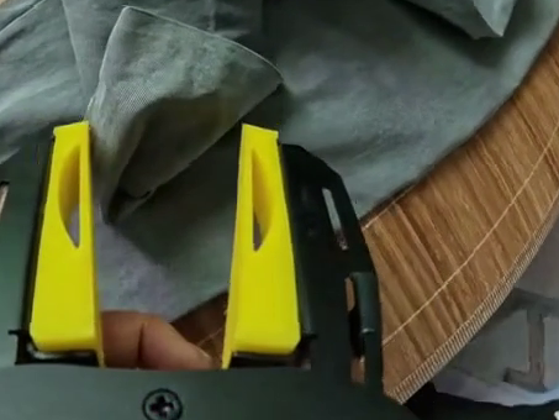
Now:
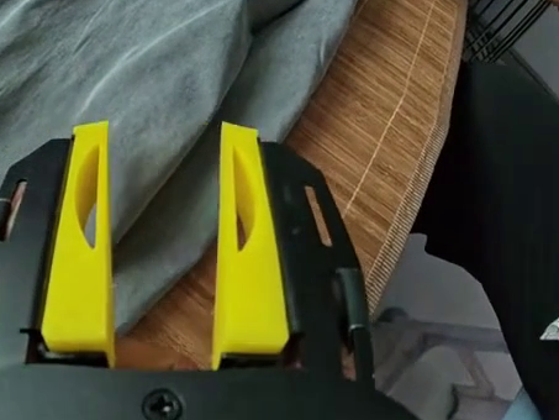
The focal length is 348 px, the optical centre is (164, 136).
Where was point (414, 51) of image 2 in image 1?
out of view
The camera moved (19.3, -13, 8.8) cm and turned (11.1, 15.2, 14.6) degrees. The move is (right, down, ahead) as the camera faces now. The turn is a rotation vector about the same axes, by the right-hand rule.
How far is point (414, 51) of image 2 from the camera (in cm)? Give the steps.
Match in image 1: out of view, so can't triangulate
Depth: about 29.0 cm
